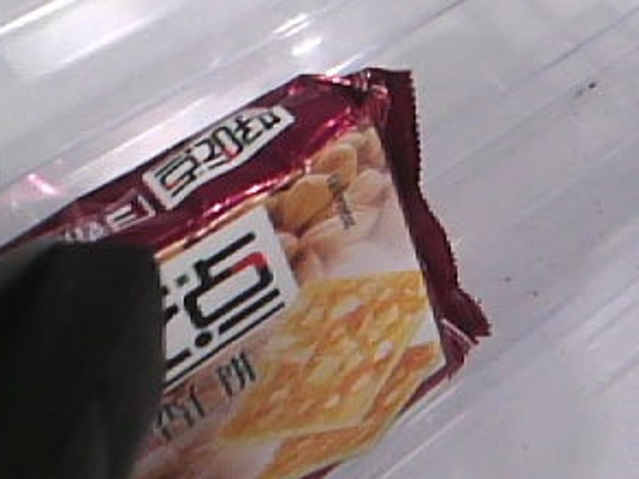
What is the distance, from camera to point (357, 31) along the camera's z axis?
44.4 centimetres

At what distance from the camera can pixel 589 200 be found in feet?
1.30

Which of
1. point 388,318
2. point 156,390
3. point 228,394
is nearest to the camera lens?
point 156,390

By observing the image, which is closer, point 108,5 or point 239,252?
point 239,252

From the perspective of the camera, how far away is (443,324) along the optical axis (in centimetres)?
34.0

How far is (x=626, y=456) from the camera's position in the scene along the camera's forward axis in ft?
1.16

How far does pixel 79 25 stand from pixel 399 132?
22.0 centimetres

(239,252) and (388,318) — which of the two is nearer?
(239,252)

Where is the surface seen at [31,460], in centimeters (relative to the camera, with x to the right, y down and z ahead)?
(-2.0, 1.6, 8.5)

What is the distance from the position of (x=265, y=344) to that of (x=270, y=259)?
2.7cm

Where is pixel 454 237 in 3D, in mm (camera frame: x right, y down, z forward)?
(49, 0, 396)

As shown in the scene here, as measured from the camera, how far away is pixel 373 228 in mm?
292

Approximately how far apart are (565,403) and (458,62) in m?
0.15

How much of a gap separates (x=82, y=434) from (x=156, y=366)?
2.4 centimetres

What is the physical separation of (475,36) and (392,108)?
172 millimetres

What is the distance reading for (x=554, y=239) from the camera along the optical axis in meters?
0.39

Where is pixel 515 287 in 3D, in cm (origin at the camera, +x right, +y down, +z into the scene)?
(7.0, 1.8, 38.5)

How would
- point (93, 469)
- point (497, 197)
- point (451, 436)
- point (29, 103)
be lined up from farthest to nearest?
point (29, 103) > point (497, 197) > point (451, 436) > point (93, 469)

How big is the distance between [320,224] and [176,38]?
0.636 ft

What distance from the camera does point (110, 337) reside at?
99mm

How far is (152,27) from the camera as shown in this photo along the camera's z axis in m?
0.45

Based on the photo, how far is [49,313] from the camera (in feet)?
0.34
